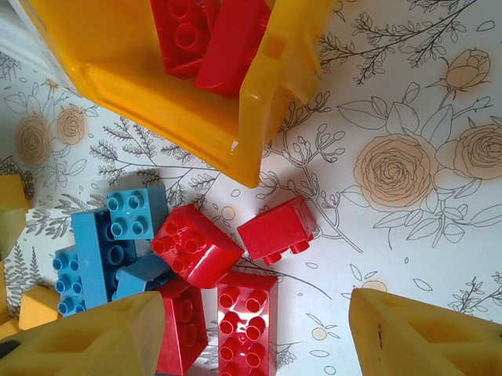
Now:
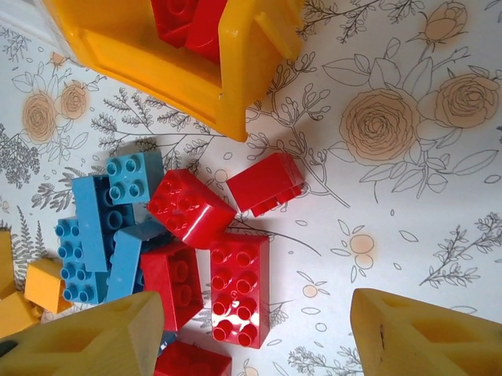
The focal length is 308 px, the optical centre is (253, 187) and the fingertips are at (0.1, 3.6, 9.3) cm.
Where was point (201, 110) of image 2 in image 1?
[211, 153]
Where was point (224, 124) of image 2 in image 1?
[237, 172]
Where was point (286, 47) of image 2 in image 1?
[304, 95]
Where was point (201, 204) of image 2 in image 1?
[208, 245]
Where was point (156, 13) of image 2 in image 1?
[162, 46]
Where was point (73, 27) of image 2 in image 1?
[74, 62]
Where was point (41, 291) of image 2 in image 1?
[37, 322]
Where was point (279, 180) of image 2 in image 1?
[292, 231]
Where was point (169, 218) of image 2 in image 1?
[175, 259]
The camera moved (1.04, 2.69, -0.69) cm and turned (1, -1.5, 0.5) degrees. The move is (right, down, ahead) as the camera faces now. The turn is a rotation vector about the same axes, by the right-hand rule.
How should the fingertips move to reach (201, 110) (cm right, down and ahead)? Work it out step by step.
Match in image 1: (211, 153)
Lens distortion: small
Corrected for the turn = (211, 153) rotated by (-1, 1.5, -0.5) degrees = (219, 159)
Shift in y = 159 - 110 = 49 px
Pixels from centre = 159 - 187 = -28 px
Depth = (focal length · move down - pixels from centre · move ahead) / shift = (308 · 2.69 - (-28) · (-0.69)) / 49 = (828.52 - 19.32) / 49 = 809.2 / 49 = 16.5 cm
Right of the camera = (x - centre x) · depth / focal length = (201 - 253) · 16.5 / 308 = -2.8 cm
Down from the camera = (y - centre y) · depth / focal length = (110 - 187) · 16.5 / 308 = -4.1 cm
Offset = (right, down, depth) - fingertips = (-2.8, -4.1, 16.5) - (0.1, 3.6, 9.3) = (-2.9, -7.7, 7.2) cm
Would closing now pinch that exact spot? no
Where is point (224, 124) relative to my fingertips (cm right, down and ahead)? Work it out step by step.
Match in image 1: (237, 172)
Lens distortion: small
Corrected for the turn = (237, 172) rotated by (-1, 1.5, -0.5) degrees = (245, 178)
Shift in y = 178 - 124 = 54 px
Pixels from centre = 178 - 187 = -9 px
Depth = (focal length · move down - pixels from centre · move ahead) / shift = (308 · 2.69 - (-9) · (-0.69)) / 54 = (828.52 - 6.21) / 54 = 822.31 / 54 = 15.2 cm
Right of the camera = (x - centre x) · depth / focal length = (224 - 253) · 15.2 / 308 = -1.4 cm
Down from the camera = (y - centre y) · depth / focal length = (124 - 187) · 15.2 / 308 = -3.1 cm
Offset = (right, down, depth) - fingertips = (-1.4, -3.1, 15.2) - (0.1, 3.6, 9.3) = (-1.5, -6.7, 5.9) cm
Would closing now pinch that exact spot? no
